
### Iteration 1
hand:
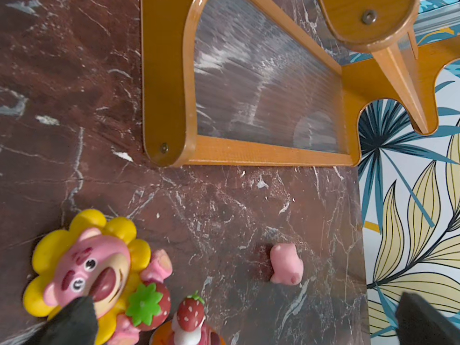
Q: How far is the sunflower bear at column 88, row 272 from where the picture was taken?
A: 15.0 centimeters
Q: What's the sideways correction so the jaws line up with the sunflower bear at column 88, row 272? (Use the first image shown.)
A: 7.5 centimeters left

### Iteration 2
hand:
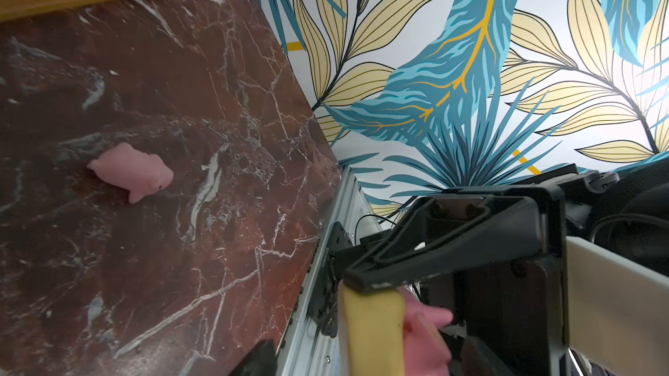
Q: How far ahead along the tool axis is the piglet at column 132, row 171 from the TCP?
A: 12.5 centimeters

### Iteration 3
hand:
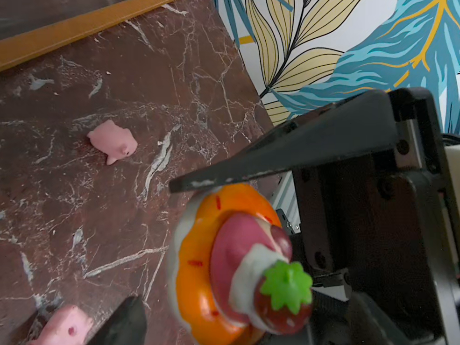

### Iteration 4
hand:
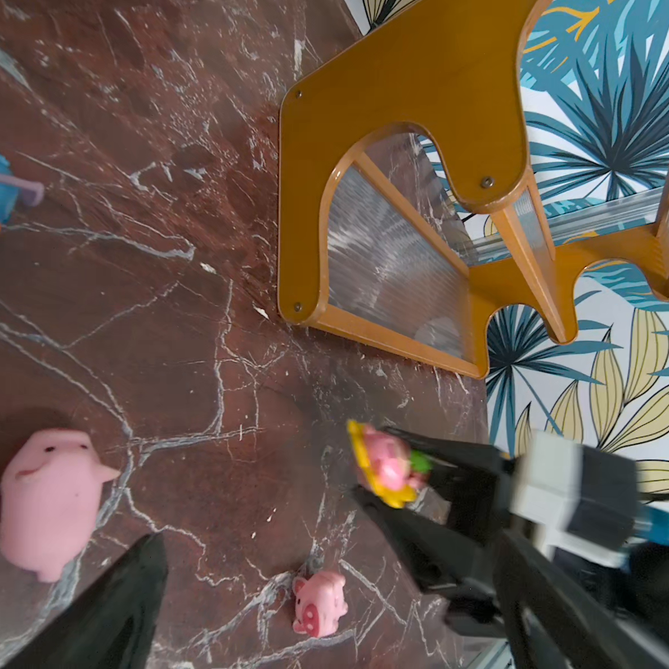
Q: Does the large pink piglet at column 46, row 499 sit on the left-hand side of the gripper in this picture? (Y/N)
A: Y

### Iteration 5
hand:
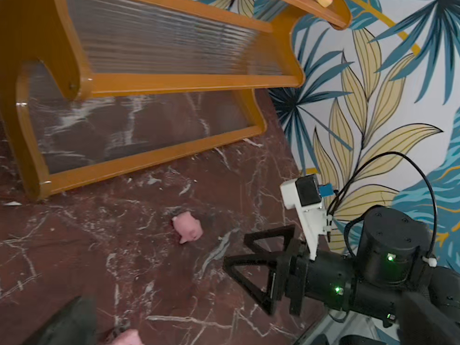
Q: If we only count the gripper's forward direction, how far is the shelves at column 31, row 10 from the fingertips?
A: 25.1 centimeters
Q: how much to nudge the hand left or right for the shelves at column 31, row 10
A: 20.3 centimeters left
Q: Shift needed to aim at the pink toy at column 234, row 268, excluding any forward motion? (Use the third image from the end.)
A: 0.3 centimeters left / 1.1 centimeters up
